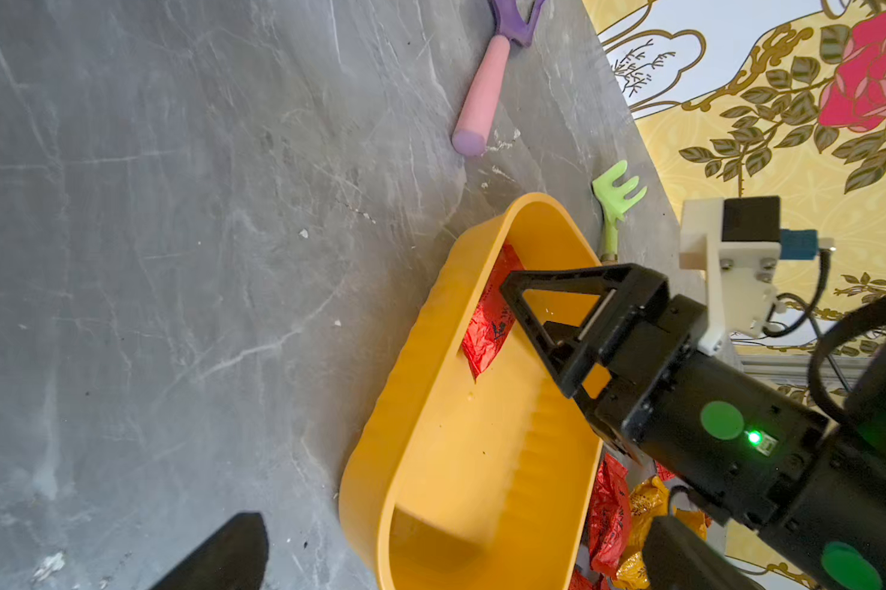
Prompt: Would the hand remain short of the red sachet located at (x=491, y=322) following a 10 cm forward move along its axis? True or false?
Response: true

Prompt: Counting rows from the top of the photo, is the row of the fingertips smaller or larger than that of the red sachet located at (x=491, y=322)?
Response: larger

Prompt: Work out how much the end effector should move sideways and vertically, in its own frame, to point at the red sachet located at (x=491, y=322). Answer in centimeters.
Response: 2.9 cm right, 4.1 cm down

